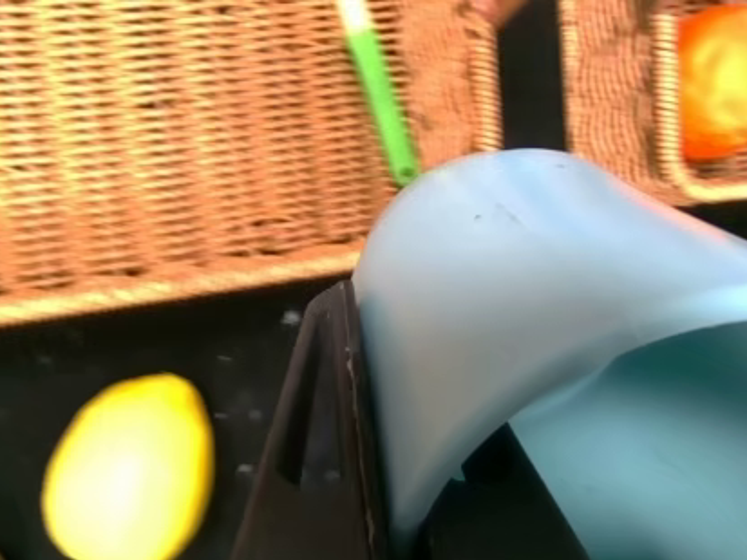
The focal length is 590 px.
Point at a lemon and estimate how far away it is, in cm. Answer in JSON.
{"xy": [132, 463], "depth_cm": 23.2}
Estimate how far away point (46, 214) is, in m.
0.258
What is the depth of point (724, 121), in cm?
27.8
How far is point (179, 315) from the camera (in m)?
0.283
